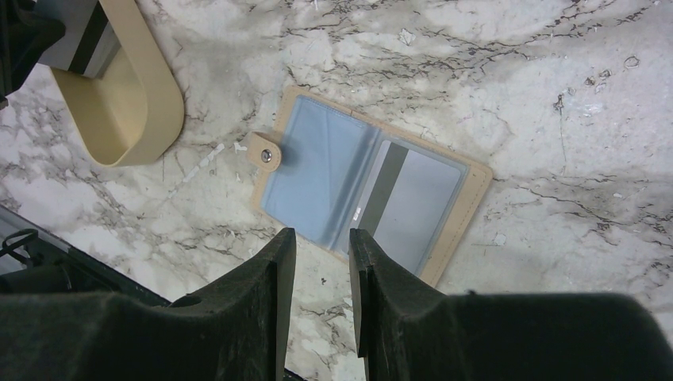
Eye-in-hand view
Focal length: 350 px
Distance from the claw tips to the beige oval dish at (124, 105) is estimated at 307 mm.
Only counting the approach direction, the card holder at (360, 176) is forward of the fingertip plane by 79 mm.
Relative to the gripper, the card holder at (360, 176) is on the right.
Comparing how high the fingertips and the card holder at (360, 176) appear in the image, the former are lower.
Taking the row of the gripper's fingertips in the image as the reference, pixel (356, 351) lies below it.
